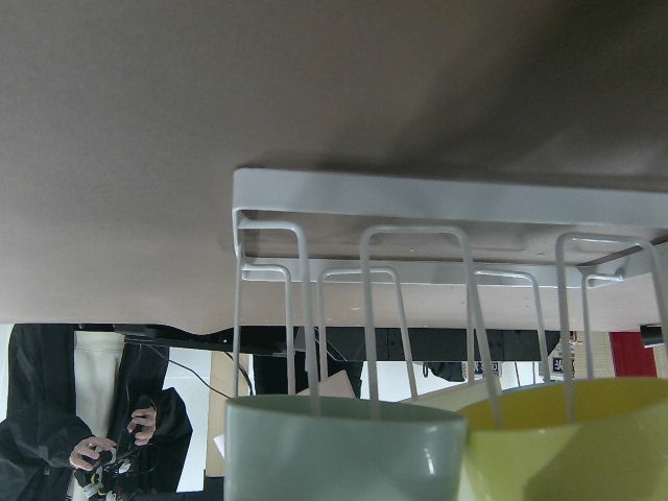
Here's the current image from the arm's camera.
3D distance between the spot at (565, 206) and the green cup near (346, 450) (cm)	12
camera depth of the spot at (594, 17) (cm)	10
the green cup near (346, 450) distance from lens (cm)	12
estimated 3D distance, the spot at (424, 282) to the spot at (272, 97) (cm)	20
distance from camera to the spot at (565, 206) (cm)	18
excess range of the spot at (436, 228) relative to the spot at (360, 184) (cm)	3
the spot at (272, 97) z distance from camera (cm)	12
